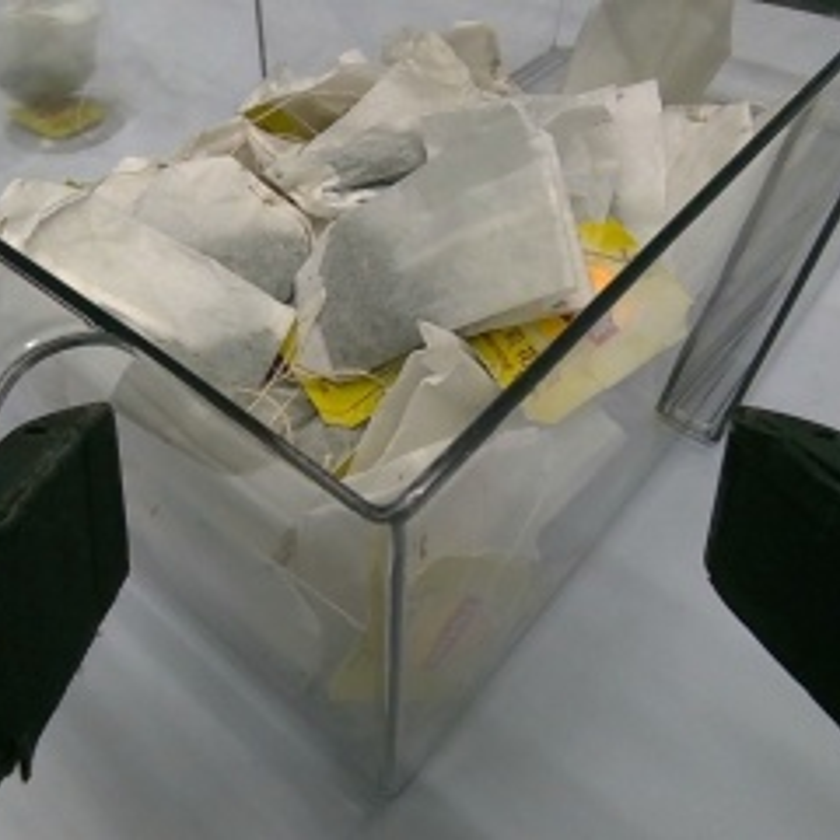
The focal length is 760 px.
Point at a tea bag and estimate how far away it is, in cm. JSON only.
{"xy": [649, 40], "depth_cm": 16.2}
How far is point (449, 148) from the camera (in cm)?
14.2
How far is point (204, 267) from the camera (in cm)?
14.9
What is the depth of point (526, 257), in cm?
12.6
